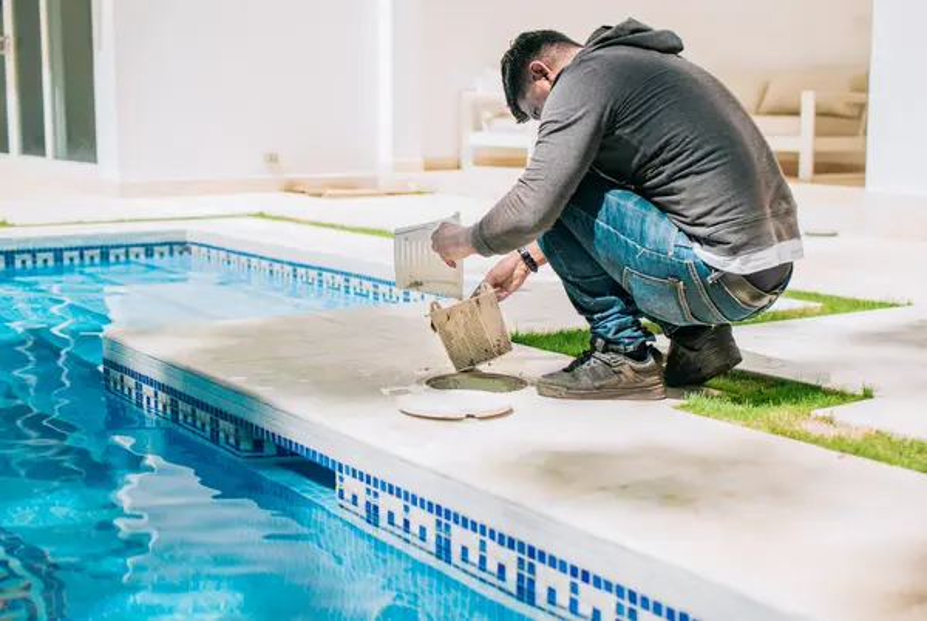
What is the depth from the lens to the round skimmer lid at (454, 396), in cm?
319.1
